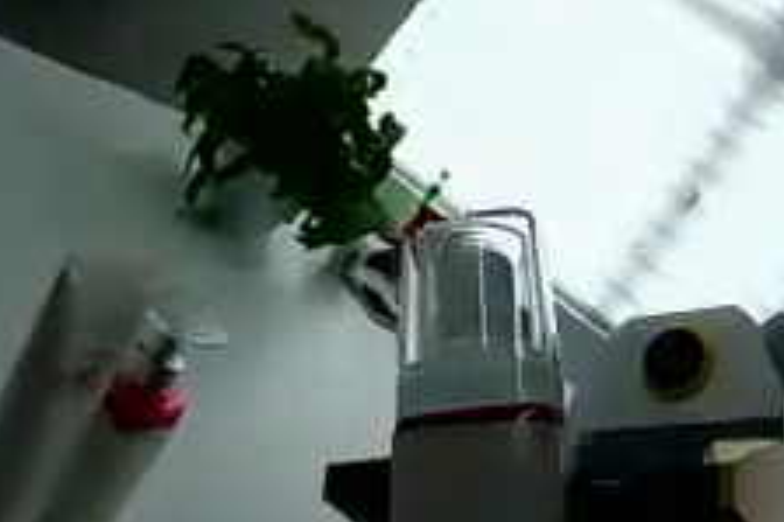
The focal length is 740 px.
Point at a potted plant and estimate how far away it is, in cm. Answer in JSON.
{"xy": [295, 134], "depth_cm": 104.5}
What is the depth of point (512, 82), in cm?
266.5
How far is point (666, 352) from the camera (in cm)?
26.2
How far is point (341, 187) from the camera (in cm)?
107.3
